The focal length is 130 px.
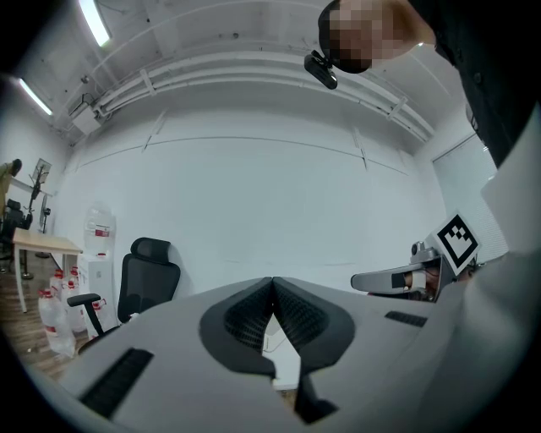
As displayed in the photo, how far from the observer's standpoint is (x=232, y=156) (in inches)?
40.31

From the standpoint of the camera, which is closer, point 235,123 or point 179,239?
point 179,239

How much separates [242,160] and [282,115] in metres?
0.788

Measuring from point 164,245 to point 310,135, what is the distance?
1.623 meters

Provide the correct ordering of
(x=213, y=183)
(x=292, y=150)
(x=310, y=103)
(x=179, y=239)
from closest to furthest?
1. (x=179, y=239)
2. (x=213, y=183)
3. (x=292, y=150)
4. (x=310, y=103)

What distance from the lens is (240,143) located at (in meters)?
1.065

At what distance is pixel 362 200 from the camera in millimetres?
1029

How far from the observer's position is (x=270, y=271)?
2.744ft

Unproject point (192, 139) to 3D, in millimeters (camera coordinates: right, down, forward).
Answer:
(-802, -780, 1046)

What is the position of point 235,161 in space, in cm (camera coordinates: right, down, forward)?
(-31.1, -46.3, 101.1)

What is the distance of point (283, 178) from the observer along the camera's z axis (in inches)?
39.72

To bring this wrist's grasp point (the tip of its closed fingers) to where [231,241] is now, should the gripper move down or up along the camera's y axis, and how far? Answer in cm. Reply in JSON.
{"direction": "down", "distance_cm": 12.2}

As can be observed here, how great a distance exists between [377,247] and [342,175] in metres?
0.732

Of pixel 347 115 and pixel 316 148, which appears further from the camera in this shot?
pixel 347 115

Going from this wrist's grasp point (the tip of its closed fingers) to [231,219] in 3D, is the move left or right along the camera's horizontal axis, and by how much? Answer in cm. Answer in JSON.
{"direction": "left", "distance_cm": 30.4}

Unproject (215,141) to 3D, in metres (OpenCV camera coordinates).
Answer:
(-0.532, -0.711, 1.052)

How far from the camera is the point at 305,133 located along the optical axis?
116.5cm

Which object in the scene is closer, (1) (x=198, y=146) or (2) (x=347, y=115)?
(1) (x=198, y=146)

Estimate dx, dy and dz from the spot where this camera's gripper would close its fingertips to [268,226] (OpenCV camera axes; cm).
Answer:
(-3.5, 1.6, 80.0)

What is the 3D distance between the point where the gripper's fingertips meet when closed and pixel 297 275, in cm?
83.6

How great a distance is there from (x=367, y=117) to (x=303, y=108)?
1.130 metres

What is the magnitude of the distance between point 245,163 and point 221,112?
33.76 inches

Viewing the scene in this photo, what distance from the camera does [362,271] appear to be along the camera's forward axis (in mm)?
883

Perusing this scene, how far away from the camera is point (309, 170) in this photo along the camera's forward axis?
3.443 ft

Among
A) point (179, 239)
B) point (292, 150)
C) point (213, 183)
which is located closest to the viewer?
point (179, 239)

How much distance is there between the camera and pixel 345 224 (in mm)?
962

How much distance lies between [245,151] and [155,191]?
89.3cm
